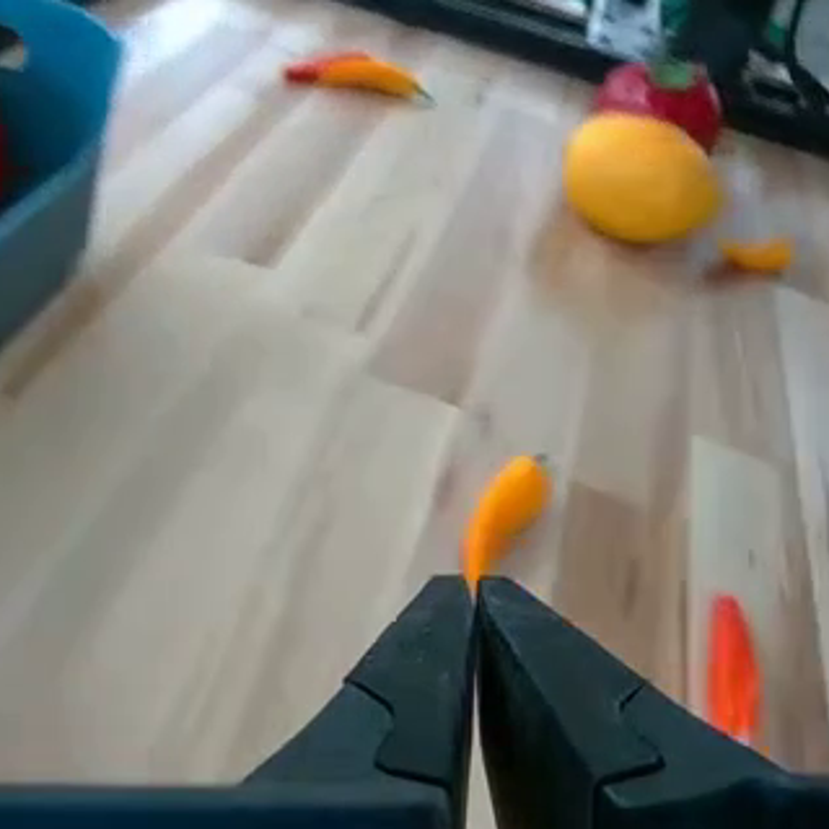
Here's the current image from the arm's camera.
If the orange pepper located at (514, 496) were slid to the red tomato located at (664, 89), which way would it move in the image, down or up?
up
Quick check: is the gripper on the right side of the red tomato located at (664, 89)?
no
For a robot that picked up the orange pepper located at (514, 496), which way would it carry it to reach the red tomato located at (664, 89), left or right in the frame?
right
